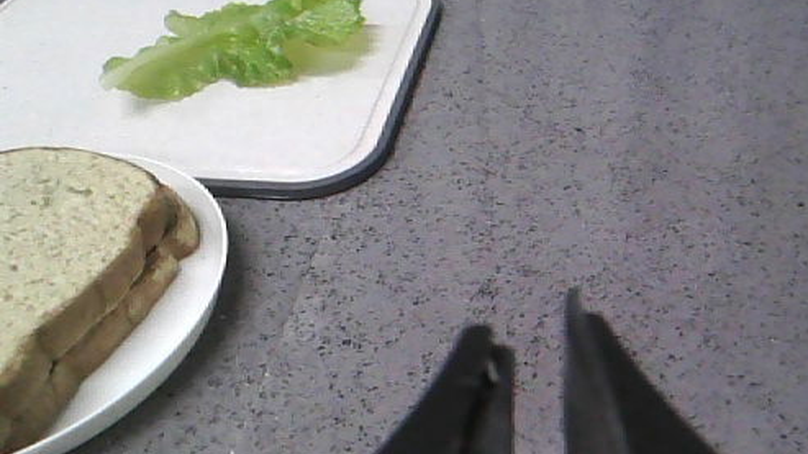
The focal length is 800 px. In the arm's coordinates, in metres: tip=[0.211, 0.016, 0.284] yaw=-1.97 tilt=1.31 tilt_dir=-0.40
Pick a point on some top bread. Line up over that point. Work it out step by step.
Top bread: at (95, 235)
Going straight down, the gripper lands at: (540, 381)
Error right in the image ~ -0.184 m
Error up in the image ~ 0.181 m
Image right, in the arm's axes = (cos(yaw), sin(yaw)) = (cos(-1.97), sin(-1.97)) = (-0.389, -0.921)
Image up, in the arm's axes = (-sin(yaw), cos(yaw)) = (0.921, -0.389)
Move = error right * image right + error up * image up = -0.184 * (-0.389, -0.921) + 0.181 * (0.921, -0.389) = (0.238, 0.099) m
New position = tip + move = (0.211, 0.016) + (0.238, 0.099) = (0.449, 0.115) m
Length of the move = sqrt(0.238**2 + 0.099**2) = 0.258 m
Lined up before the move (within 0.02 m)? 0.258 >= 0.02, so no
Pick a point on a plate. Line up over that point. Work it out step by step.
Plate: at (148, 358)
Going straight down, the gripper lands at: (540, 381)
Error right in the image ~ -0.158 m
Error up in the image ~ 0.143 m
Image right, in the arm's axes = (cos(yaw), sin(yaw)) = (cos(-1.97), sin(-1.97)) = (-0.389, -0.921)
Image up, in the arm's axes = (-sin(yaw), cos(yaw)) = (0.921, -0.389)
Move = error right * image right + error up * image up = -0.158 * (-0.389, -0.921) + 0.143 * (0.921, -0.389) = (0.193, 0.090) m
New position = tip + move = (0.211, 0.016) + (0.193, 0.090) = (0.404, 0.106) m
Length of the move = sqrt(0.193**2 + 0.090**2) = 0.213 m
Lined up before the move (within 0.02 m)? 0.213 >= 0.02, so no
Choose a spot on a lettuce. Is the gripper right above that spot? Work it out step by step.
Lettuce: at (285, 38)
Going straight down, the gripper lands at: (540, 381)
Error right in the image ~ -0.151 m
Error up in the image ~ 0.370 m
Image right, in the arm's axes = (cos(yaw), sin(yaw)) = (cos(-1.97), sin(-1.97)) = (-0.389, -0.921)
Image up, in the arm's axes = (-sin(yaw), cos(yaw)) = (0.921, -0.389)
Move = error right * image right + error up * image up = -0.151 * (-0.389, -0.921) + 0.370 * (0.921, -0.389) = (0.400, -0.005) m
New position = tip + move = (0.211, 0.016) + (0.400, -0.005) = (0.611, 0.011) m
Length of the move = sqrt(0.400**2 + (-0.005)**2) = 0.400 m
Lined up (within 0.02 m)? 0.400 >= 0.02, so no
